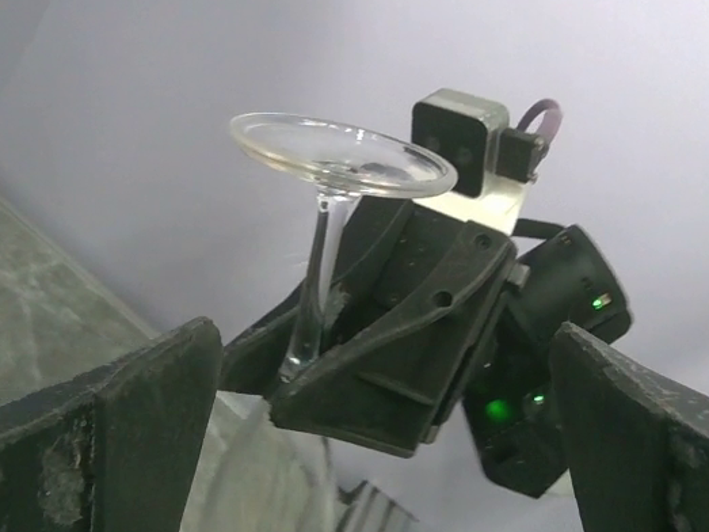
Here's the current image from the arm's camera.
Q: I need to know: is the spot at pixel column 189, row 459 nearer the camera than the spot at pixel column 50, row 529 is? Answer yes or no.
A: no
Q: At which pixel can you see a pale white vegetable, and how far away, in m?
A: I can't see the pale white vegetable here.
